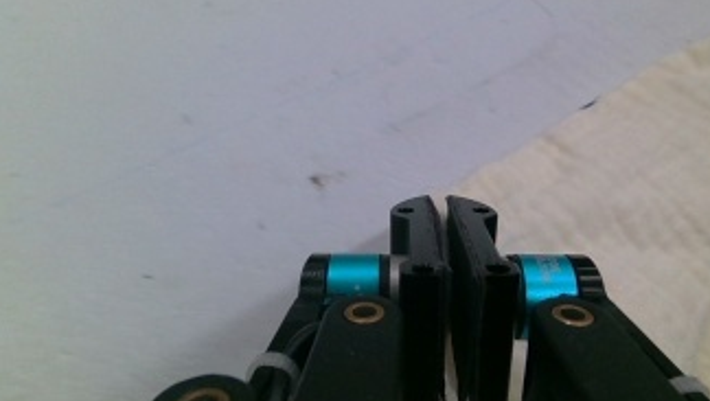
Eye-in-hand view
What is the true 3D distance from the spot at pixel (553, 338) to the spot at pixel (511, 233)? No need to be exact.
approximately 11 cm

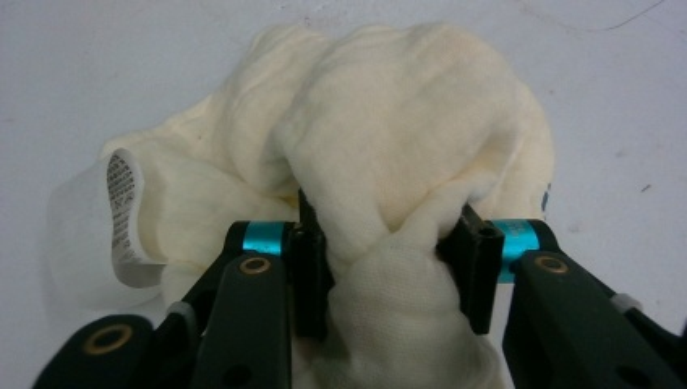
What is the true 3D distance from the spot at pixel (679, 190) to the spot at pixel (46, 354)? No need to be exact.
approximately 21 cm

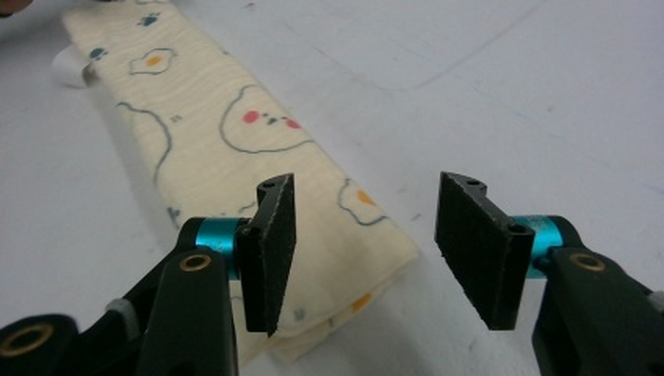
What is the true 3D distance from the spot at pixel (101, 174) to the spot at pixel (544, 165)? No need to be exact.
approximately 23 cm

